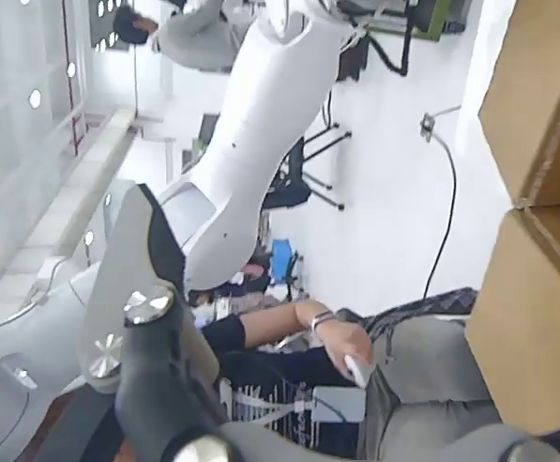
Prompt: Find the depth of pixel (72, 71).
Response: 646 cm

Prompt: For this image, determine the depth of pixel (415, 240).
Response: 215 cm

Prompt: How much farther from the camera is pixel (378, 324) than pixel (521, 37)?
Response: 80 cm

